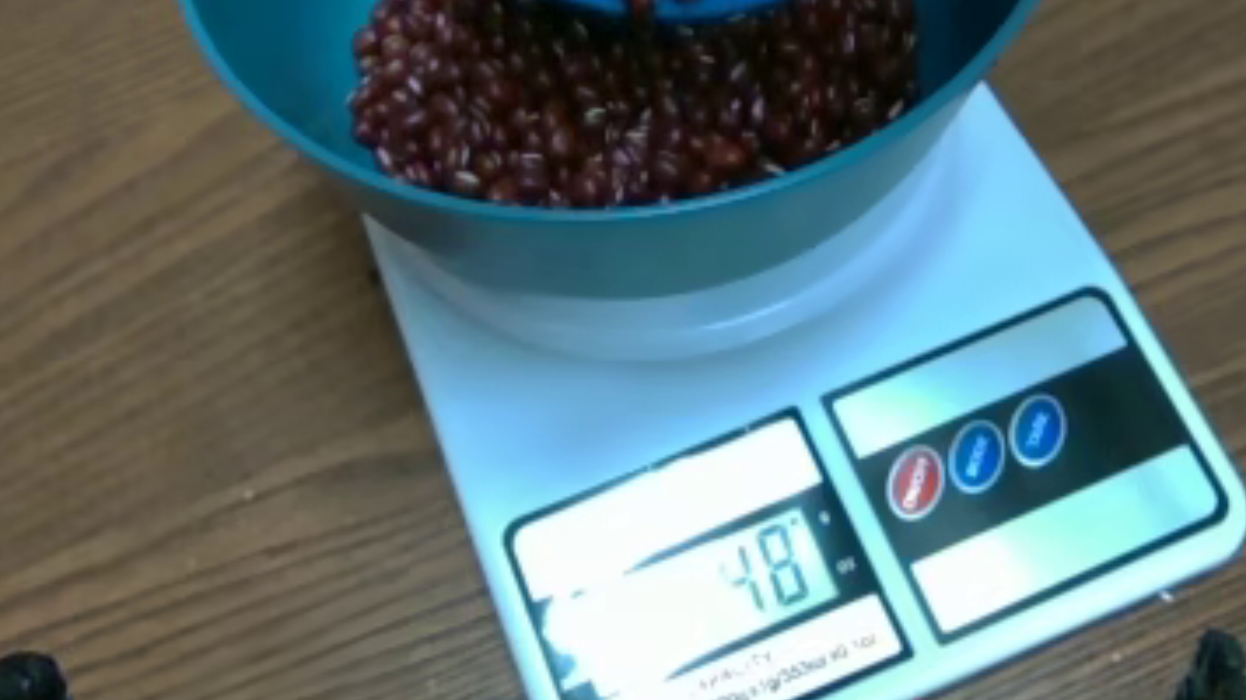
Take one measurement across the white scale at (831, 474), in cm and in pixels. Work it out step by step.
Real size ~ 15.1 cm
Opposite edges: (473, 535), (1131, 298)
Size in the image = sqrt((1131 - 473)**2 + (535 - 298)**2) = 699 px
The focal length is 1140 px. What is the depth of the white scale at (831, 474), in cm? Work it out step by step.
Depth = focal length * real size / size in the image = 1140 * 15.1 / 699 = 24.6 cm
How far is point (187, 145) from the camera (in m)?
0.315
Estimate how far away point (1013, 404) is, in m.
0.240
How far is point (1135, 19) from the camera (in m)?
0.308
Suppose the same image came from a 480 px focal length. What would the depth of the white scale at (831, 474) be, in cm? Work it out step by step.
Depth = focal length * real size / size in the image = 480 * 15.1 / 699 = 10.4 cm
